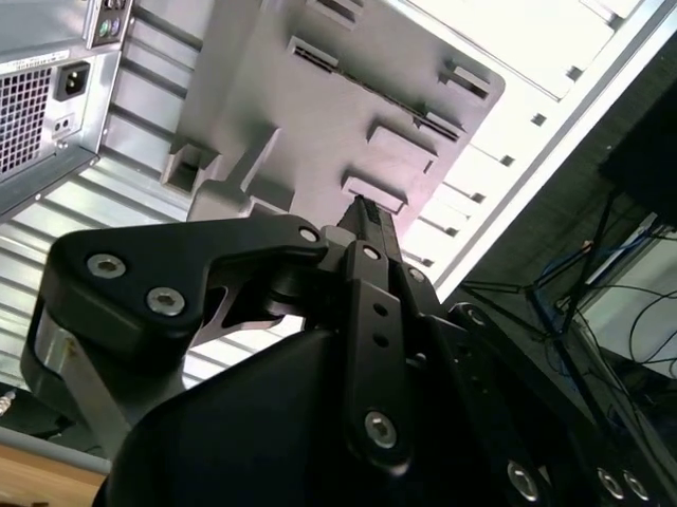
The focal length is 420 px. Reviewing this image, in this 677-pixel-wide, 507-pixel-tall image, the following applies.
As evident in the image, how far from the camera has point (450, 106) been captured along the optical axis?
325 millimetres

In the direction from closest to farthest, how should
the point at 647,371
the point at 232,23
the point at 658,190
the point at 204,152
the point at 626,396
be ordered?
the point at 232,23, the point at 204,152, the point at 658,190, the point at 626,396, the point at 647,371

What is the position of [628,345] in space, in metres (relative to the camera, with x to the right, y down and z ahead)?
(0.967, 0.316, 1.374)

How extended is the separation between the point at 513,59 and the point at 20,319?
1.839 feet

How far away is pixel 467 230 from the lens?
0.392 meters

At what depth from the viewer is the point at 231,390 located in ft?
0.219

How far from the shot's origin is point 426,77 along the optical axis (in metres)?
0.315

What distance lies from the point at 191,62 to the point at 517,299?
130.7 cm

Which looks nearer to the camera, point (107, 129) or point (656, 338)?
point (107, 129)

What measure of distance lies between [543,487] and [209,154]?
1.099 ft

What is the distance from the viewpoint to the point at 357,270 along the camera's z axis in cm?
10.6

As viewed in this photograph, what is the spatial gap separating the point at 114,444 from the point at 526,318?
1.518 m

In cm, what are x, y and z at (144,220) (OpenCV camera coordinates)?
(-18.5, -2.9, 39.9)

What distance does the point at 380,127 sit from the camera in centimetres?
32.4

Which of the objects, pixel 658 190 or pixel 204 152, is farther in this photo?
pixel 658 190

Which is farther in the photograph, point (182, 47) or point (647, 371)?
point (647, 371)

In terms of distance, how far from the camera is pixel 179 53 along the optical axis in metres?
0.320

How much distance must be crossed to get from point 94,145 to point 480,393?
37.5 centimetres

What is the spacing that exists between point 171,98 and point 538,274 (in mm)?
1344

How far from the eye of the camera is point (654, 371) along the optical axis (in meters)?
1.458

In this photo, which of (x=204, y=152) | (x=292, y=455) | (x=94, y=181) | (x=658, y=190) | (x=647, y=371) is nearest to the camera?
(x=292, y=455)

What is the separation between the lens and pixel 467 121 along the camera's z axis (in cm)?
33.1

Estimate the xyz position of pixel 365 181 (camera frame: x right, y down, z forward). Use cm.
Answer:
(2.4, -5.9, 35.4)
